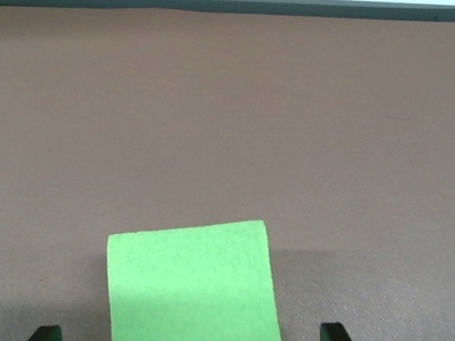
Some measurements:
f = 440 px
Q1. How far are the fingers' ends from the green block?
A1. around 0.015 metres

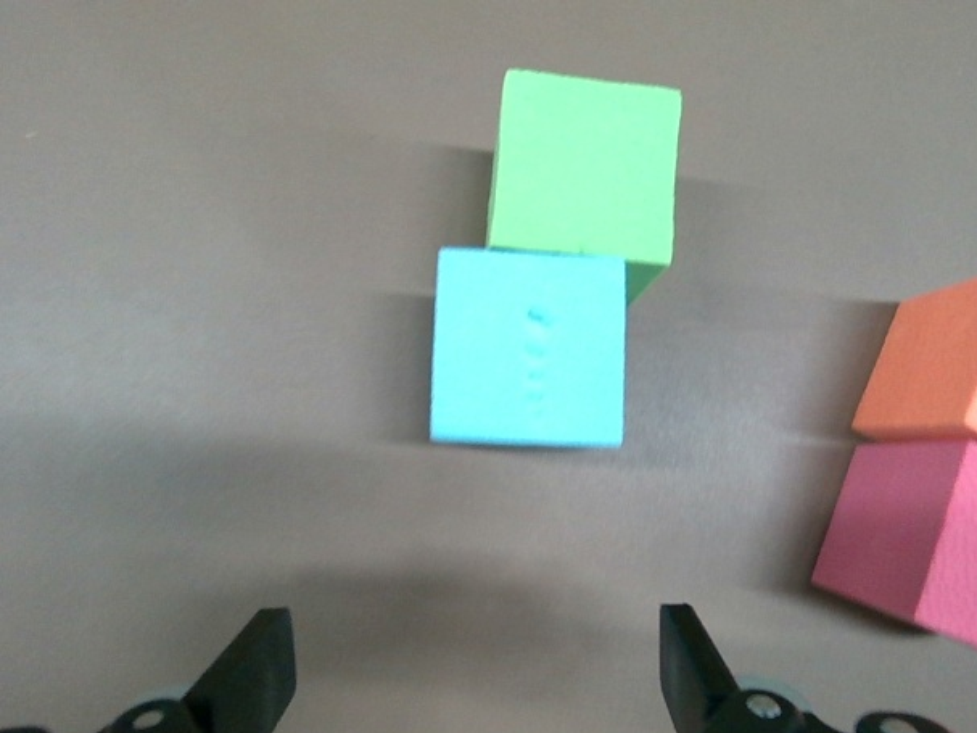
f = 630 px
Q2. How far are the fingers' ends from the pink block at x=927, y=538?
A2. around 0.150 metres

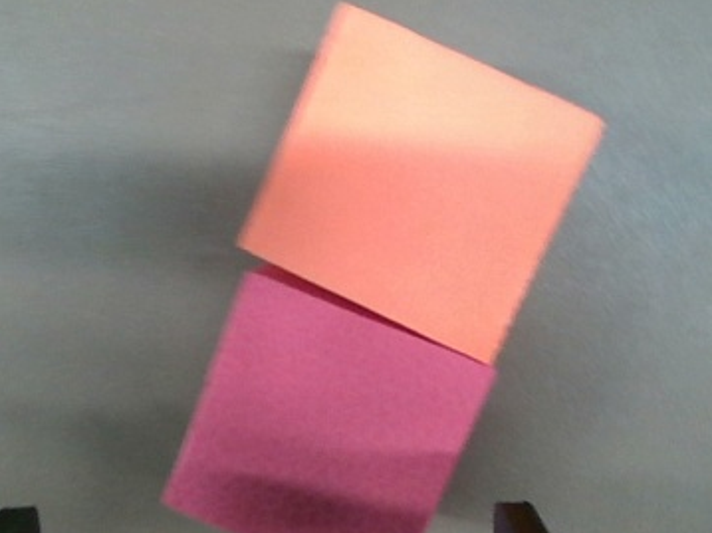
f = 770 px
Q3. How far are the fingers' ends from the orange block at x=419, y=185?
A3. around 0.078 metres

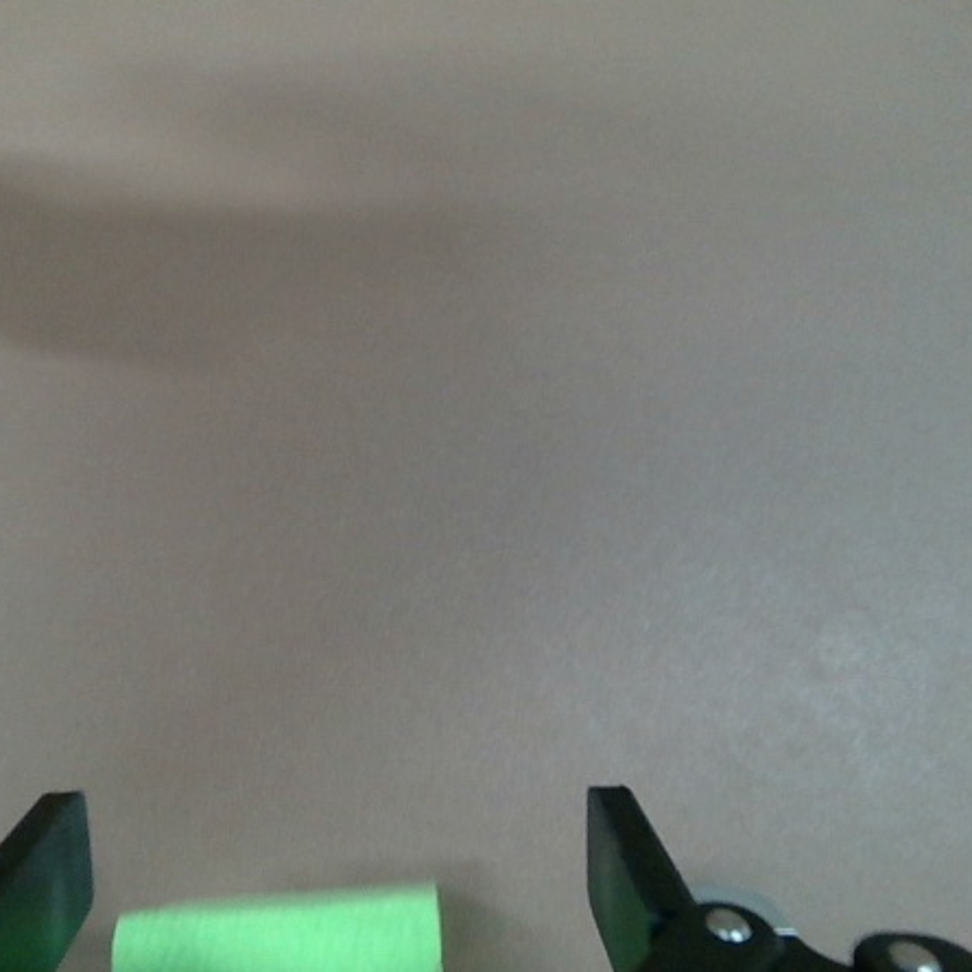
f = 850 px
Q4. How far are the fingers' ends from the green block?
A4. around 0.029 metres

